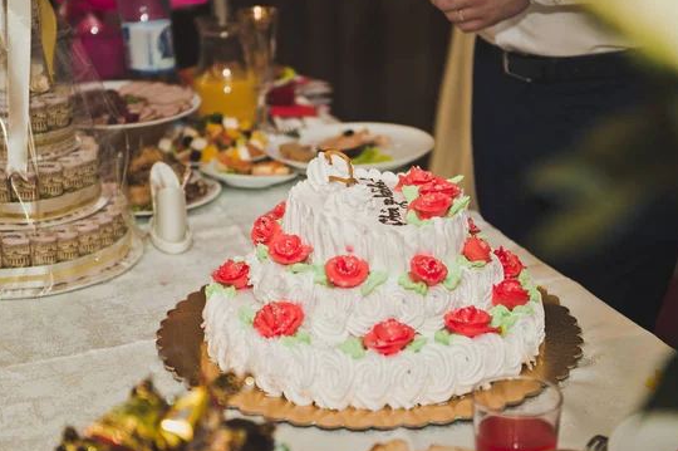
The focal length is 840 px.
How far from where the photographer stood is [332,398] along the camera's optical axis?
1.32 meters

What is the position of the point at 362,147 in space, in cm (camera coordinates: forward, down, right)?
(261, -24, 7)

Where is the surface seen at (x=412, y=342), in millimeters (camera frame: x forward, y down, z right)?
(1357, 188, 118)

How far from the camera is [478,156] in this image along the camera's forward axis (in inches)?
115

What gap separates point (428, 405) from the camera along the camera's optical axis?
4.40 feet

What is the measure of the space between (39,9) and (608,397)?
1.37 metres

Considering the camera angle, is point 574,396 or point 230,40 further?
point 230,40

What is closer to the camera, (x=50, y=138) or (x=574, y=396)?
(x=574, y=396)

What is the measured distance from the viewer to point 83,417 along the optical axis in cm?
137

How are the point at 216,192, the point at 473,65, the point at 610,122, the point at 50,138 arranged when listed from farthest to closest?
the point at 473,65 → the point at 216,192 → the point at 50,138 → the point at 610,122

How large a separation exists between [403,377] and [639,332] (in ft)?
1.80

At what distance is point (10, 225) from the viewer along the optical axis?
5.96 feet

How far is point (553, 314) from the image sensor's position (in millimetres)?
1651

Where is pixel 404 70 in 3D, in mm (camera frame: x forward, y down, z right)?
(5121, -934, 399)

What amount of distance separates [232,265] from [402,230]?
356 millimetres

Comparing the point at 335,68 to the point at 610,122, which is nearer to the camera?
the point at 610,122

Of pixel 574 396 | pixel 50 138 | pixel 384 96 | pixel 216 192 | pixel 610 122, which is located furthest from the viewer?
pixel 384 96

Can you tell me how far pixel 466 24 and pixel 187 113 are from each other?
87 centimetres

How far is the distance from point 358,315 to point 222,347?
0.82ft

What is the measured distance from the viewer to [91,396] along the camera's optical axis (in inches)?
56.7

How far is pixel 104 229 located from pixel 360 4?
12.0ft

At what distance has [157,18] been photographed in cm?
293

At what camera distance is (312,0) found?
5690mm
